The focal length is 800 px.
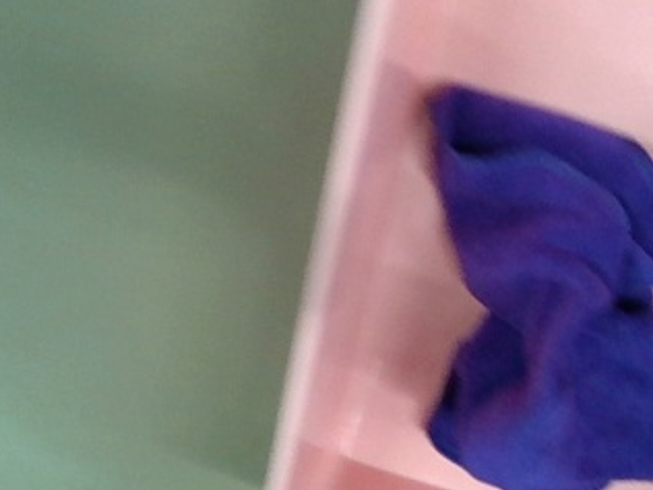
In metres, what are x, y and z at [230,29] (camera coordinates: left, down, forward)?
(0.038, -0.086, 0.326)

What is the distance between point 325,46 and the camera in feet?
1.047

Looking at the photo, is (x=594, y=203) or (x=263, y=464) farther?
(x=263, y=464)

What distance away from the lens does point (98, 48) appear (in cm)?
34.4

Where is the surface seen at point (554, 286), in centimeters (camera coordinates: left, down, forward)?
(-8.5, 1.5, 29.1)

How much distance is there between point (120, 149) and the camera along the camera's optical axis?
1.189 feet

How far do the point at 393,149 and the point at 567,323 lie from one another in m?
0.091

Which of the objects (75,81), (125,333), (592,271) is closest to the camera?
(592,271)

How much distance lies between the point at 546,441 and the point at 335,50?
171 mm

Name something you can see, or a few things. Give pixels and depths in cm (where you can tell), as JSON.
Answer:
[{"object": "pink bin", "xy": [333, 366]}, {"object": "cloth", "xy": [569, 344], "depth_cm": 28.1}]

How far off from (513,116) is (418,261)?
3.05 inches

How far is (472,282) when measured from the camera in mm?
321

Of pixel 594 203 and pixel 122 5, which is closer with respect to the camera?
pixel 594 203

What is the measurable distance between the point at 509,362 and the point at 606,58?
12.5 centimetres

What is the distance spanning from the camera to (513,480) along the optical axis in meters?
0.305

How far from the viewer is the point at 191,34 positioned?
0.331 m

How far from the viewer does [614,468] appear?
336mm

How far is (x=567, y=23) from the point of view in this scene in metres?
0.290
